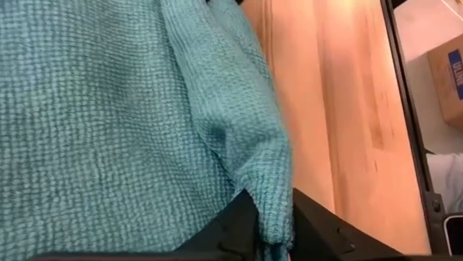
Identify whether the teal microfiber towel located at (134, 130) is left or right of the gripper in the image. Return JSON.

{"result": "left"}

